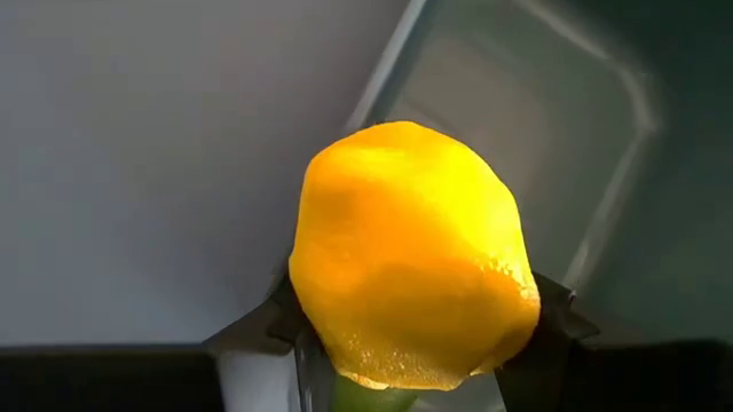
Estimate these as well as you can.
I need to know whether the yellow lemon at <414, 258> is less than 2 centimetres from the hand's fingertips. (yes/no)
No

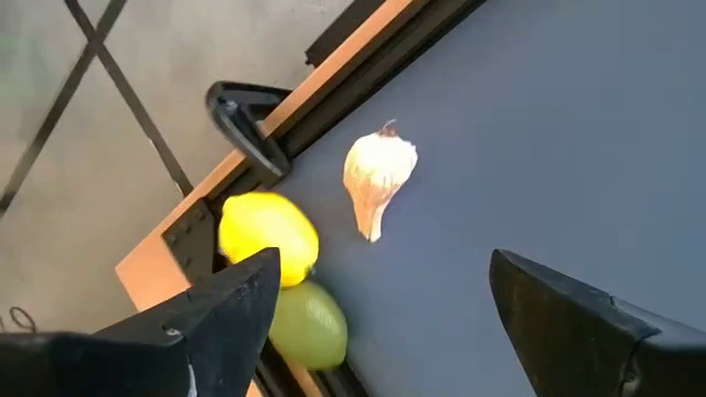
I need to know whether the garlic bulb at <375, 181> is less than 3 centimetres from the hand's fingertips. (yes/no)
No

